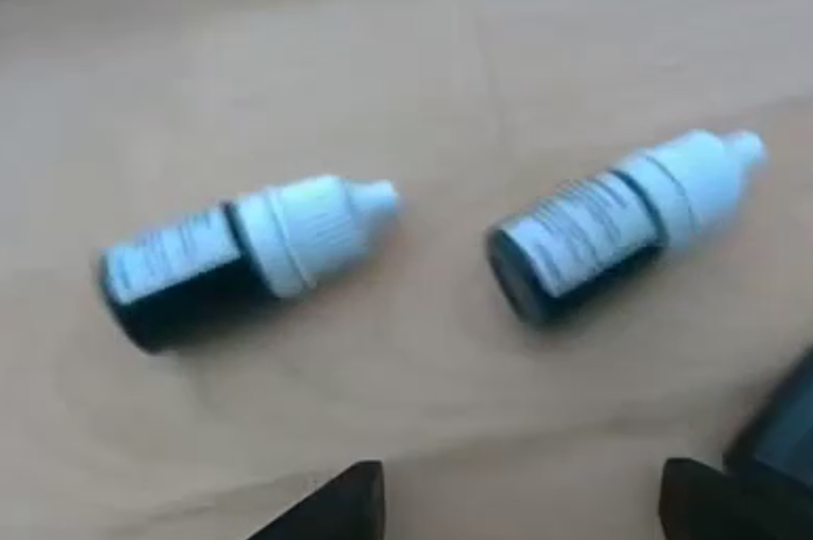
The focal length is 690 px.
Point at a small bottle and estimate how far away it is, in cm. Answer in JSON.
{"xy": [647, 207], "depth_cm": 11.0}
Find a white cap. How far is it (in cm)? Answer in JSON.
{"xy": [313, 220], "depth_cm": 11.3}
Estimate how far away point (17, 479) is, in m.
0.119
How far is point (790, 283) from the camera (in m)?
0.122
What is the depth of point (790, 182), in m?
0.126
